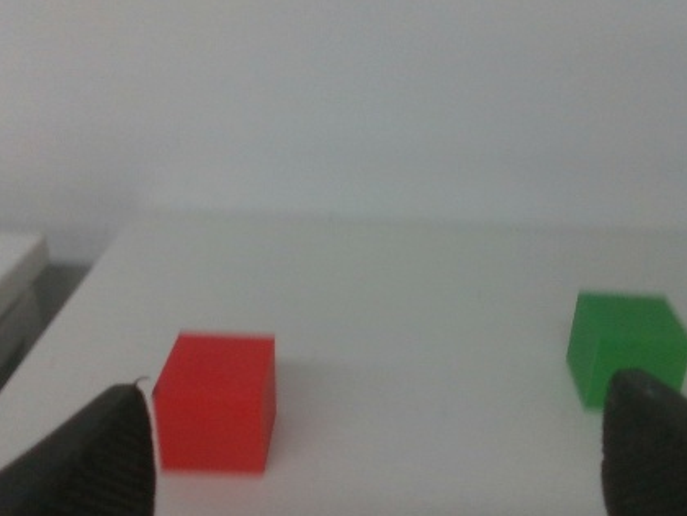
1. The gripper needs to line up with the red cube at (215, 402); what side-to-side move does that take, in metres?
left: 0.068 m
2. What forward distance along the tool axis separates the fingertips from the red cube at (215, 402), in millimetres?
190 mm
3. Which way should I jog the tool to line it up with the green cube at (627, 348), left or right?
right
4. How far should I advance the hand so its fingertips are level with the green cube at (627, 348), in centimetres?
25.0 cm
